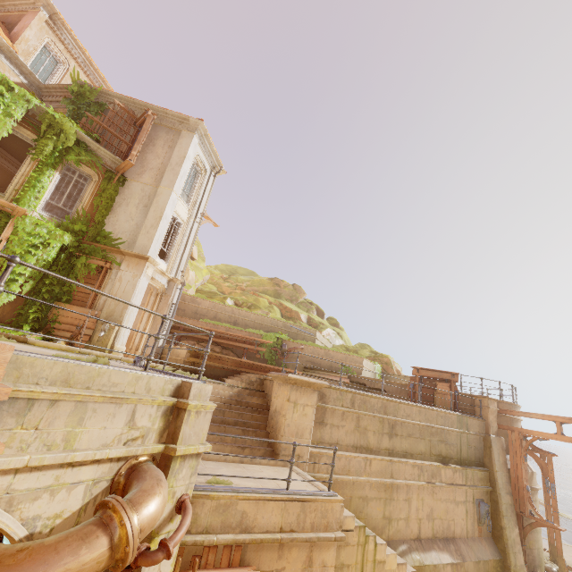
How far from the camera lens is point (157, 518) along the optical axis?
356 cm

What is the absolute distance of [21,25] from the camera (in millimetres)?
14789

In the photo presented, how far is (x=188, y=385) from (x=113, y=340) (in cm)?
883

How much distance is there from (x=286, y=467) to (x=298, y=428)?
111 cm

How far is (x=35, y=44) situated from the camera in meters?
15.3

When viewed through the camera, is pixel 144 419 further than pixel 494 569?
No

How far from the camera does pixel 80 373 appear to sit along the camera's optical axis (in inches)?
145

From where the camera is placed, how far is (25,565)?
8.69 ft

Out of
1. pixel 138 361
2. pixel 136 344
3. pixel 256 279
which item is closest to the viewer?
pixel 138 361

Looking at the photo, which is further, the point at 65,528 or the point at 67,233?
the point at 67,233

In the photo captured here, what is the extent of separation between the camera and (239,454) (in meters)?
8.12

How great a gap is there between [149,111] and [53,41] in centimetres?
834

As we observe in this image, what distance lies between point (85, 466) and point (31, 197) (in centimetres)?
1270

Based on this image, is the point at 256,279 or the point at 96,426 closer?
the point at 96,426

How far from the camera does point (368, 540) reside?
6.78 meters

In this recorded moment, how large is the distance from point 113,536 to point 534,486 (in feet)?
61.9

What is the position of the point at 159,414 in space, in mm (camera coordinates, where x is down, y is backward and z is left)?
(2049, -4570, 2021)

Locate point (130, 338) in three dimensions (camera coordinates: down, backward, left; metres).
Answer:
(2.72, -14.86, 8.06)

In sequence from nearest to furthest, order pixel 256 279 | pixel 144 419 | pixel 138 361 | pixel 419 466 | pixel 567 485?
1. pixel 144 419
2. pixel 138 361
3. pixel 419 466
4. pixel 256 279
5. pixel 567 485

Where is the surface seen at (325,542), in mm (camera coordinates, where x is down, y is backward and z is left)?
(5619, -6254, -870)

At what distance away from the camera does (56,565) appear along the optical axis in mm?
2715

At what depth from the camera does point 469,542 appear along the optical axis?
37.7ft

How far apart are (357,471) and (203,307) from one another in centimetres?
1271
